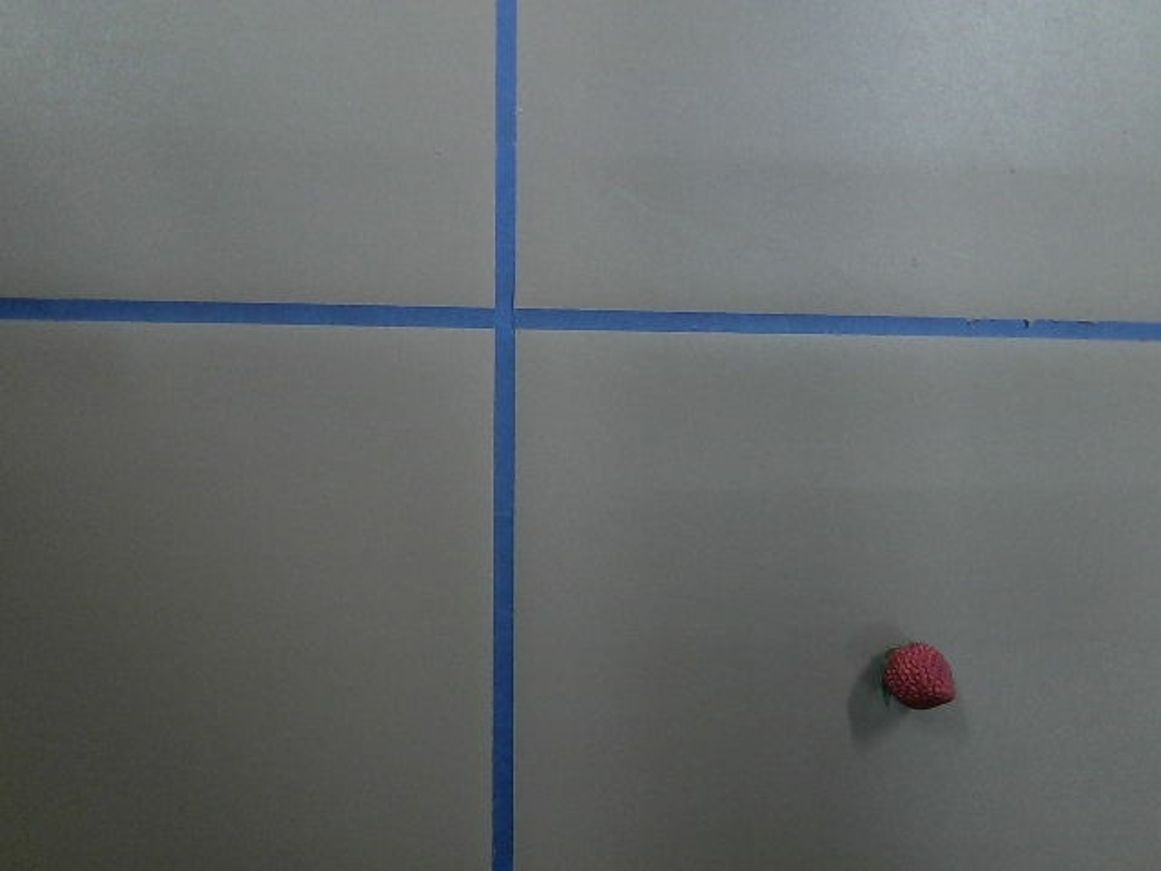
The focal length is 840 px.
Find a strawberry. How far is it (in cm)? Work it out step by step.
Pixel: (917, 675)
Endpoints: (884, 687), (949, 666)
Span in the image = sqrt((949 - 884)**2 + (687 - 666)**2) = 68 px
Real span ~ 3.1 cm
Distance = focal length * real span / span in the image = 840 * 3.1 / 68 = 38.3 cm
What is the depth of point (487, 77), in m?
0.404
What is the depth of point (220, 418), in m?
0.388
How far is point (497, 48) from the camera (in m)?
0.405
